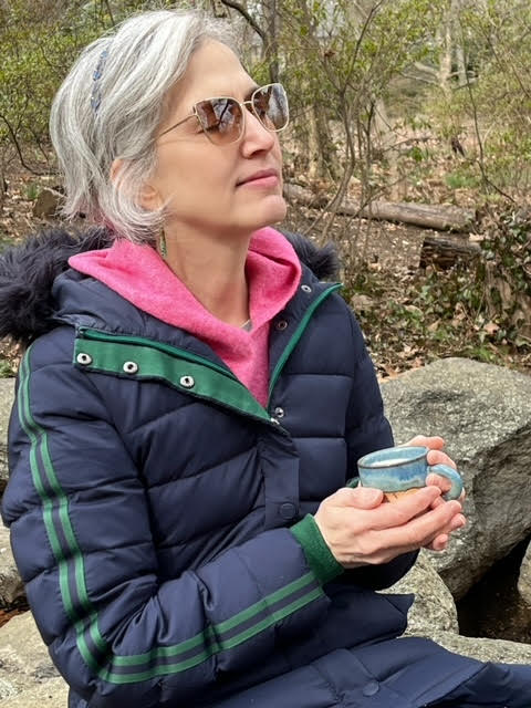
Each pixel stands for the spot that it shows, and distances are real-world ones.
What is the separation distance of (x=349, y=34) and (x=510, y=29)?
6.25 feet

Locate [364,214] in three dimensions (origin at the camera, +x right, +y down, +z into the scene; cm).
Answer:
(98, -139, 912)

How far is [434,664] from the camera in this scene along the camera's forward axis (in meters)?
1.64

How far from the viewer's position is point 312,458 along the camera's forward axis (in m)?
1.73

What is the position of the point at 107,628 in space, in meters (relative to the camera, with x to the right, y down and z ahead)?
(-0.25, 0.43, 1.45)

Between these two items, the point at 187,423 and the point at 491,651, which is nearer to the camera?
the point at 187,423

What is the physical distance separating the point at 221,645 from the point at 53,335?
603 mm

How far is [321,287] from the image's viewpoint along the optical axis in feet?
6.24

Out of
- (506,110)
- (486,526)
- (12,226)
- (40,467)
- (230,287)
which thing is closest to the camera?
(40,467)

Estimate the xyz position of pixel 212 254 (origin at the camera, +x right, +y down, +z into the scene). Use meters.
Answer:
(-0.10, -0.19, 1.78)

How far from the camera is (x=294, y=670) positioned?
63.4 inches

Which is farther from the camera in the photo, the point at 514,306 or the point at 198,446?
the point at 514,306

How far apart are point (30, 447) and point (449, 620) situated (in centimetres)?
183

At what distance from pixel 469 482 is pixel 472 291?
299 centimetres

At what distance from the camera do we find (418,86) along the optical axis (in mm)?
12367

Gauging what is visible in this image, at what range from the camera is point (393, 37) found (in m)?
6.81

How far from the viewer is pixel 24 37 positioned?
900cm

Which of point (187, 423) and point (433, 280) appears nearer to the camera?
point (187, 423)

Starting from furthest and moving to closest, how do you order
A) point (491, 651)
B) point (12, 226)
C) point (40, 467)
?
point (12, 226), point (491, 651), point (40, 467)

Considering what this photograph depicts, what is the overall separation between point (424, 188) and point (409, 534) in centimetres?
1004

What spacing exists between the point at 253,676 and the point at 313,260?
0.91 m

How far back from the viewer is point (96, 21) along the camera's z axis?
8.19 metres

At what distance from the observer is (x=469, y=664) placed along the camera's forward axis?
162 centimetres
